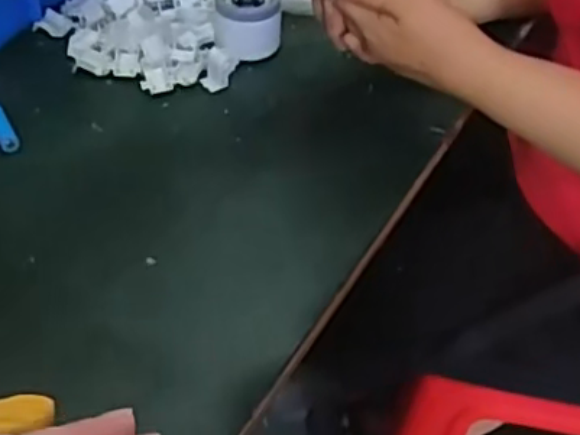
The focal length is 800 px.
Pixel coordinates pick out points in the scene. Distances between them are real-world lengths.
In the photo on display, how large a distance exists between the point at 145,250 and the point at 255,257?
0.08 meters

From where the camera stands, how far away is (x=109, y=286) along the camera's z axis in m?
0.53

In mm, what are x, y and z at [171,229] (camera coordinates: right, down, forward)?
(-84, 8, 569)

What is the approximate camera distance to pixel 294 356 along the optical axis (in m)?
0.49

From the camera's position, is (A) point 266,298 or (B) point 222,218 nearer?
(A) point 266,298

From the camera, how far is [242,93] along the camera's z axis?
68.5cm

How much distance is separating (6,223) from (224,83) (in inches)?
8.70

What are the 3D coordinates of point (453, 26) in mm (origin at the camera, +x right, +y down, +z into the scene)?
(112, -131, 556)

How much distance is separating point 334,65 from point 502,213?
0.20 metres

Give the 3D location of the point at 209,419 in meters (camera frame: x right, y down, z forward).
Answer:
(-0.046, 0.115, 0.454)

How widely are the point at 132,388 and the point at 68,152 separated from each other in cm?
23.0

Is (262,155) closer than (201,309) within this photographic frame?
No

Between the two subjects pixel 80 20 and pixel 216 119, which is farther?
pixel 80 20

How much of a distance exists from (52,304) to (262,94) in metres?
0.27

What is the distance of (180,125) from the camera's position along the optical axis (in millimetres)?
650

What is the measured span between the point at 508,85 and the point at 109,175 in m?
0.29

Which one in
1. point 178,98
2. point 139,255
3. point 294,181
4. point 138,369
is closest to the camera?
point 138,369

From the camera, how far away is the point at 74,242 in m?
0.55

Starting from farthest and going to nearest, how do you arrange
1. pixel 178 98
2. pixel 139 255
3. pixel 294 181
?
pixel 178 98, pixel 294 181, pixel 139 255

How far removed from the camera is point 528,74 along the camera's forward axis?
536mm

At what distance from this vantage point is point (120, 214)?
1.891ft

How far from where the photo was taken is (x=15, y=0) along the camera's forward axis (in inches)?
26.62

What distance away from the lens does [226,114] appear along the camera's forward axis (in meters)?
0.66
